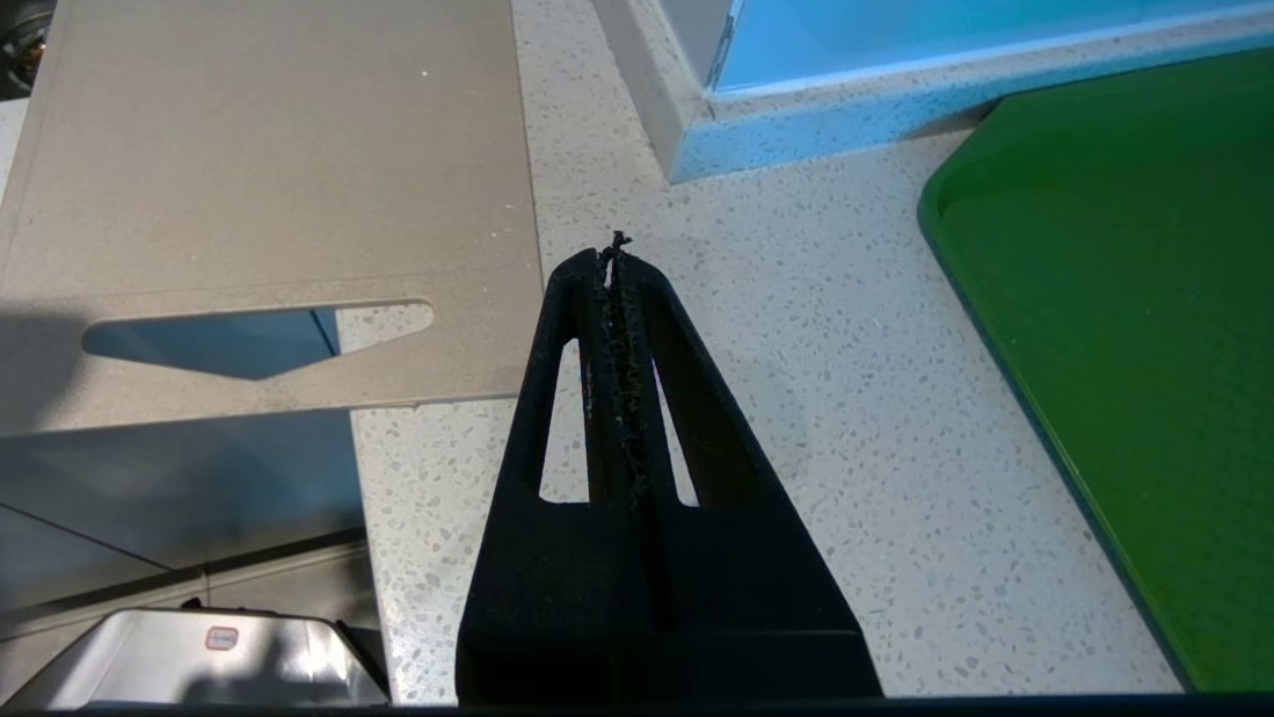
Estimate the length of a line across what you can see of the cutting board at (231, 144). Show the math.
Actual size ≈ 24.2 cm
Edges: (13, 162), (523, 121)
Size in the image = √((523 − 13)² + (162 − 121)²) = 512 px
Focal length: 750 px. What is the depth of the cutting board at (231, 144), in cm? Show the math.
Depth = focal length × actual size / size in the image = 750 × 24.2 / 512 = 35.4 cm
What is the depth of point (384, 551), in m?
0.28
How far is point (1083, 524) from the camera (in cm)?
29.3
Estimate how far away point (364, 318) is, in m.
0.32
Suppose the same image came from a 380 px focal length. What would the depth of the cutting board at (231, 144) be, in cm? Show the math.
Depth = focal length × actual size / size in the image = 380 × 24.2 / 512 = 18.0 cm
